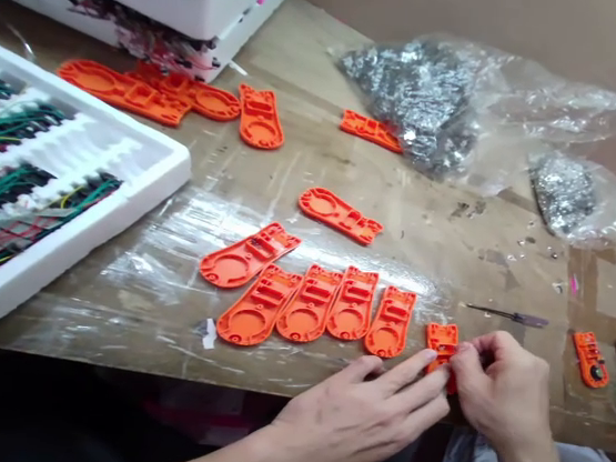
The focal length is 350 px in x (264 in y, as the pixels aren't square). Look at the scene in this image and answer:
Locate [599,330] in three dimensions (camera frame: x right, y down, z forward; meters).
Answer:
(0.402, 0.176, 0.394)

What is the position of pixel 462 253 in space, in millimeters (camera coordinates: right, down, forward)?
(184, 33, 394)

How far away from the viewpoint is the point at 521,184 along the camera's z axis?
0.501m

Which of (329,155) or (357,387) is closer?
(357,387)

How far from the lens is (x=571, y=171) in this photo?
0.494m

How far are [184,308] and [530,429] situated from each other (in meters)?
0.298

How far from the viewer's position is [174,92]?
1.257 ft

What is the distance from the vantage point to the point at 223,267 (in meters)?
0.305

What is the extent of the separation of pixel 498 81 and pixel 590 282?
37.8 centimetres

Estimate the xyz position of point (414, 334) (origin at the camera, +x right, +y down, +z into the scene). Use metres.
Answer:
(0.104, 0.135, 0.317)

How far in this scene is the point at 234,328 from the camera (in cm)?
27.6

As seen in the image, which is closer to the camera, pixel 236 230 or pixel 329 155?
pixel 236 230

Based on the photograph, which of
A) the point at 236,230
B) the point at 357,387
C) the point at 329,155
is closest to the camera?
the point at 357,387

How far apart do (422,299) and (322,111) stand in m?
0.299

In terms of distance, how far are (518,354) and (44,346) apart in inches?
13.44

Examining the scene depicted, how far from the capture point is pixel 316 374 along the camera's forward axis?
0.904 ft

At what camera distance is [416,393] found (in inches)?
9.83

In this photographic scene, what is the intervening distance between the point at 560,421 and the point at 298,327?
0.345m

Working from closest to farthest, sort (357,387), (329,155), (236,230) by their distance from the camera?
(357,387)
(236,230)
(329,155)

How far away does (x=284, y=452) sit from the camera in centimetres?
21.5

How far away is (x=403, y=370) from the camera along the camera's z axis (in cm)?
26.7

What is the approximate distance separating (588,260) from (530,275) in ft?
0.468
